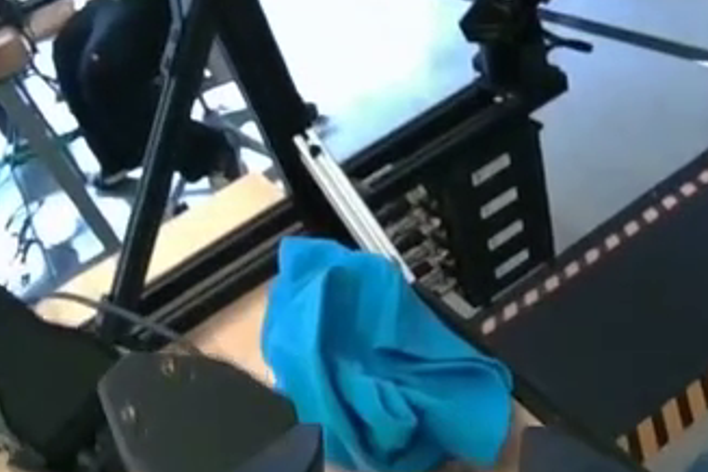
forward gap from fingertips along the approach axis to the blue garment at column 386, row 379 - 0.289 m
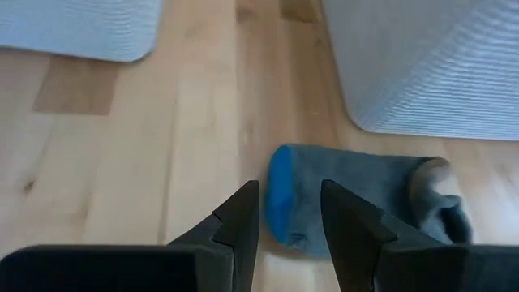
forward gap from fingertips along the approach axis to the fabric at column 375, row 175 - 0.074 m
